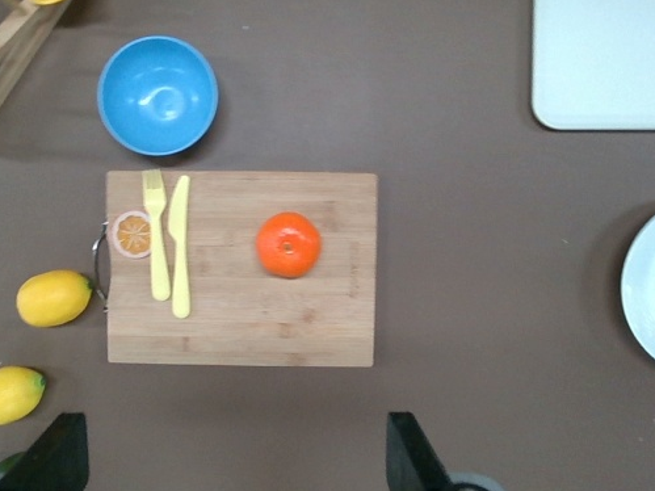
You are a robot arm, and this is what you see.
[INFO] tool-frame up/down offset to the orange (millimeters): up 12
[INFO] the orange left-right relation to gripper: right
[INFO] fingertip plane to the orange (millimeters): 404
